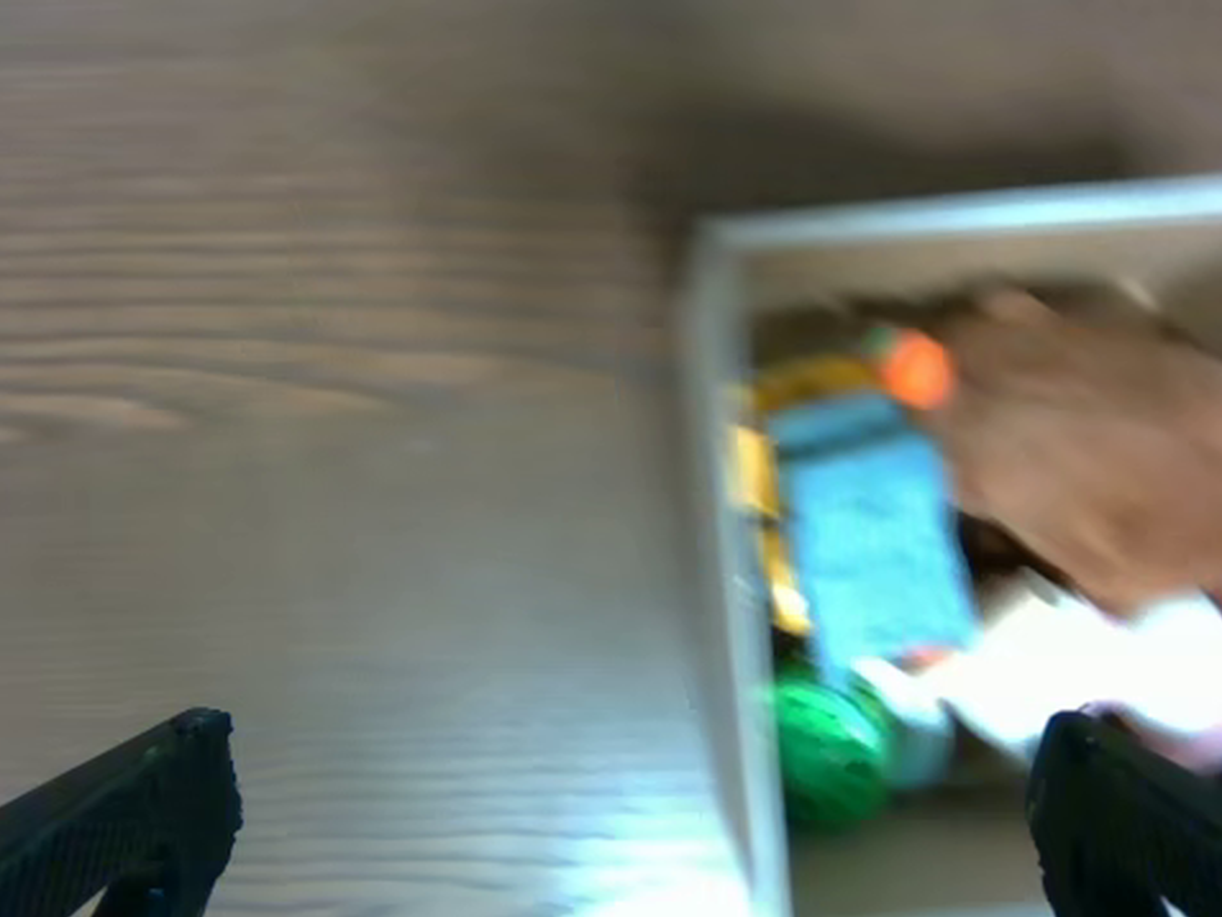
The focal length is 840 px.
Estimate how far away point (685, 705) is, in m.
0.308
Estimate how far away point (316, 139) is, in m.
0.315
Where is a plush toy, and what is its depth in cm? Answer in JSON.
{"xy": [1123, 449], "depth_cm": 22.8}
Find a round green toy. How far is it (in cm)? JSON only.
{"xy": [833, 728], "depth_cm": 27.4}
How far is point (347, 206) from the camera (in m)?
0.314
